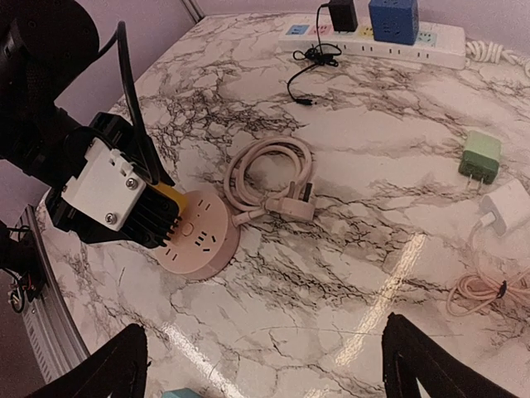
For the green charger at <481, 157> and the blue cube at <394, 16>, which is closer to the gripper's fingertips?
green charger
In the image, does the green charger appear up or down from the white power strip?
down
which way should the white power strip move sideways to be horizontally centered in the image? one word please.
left
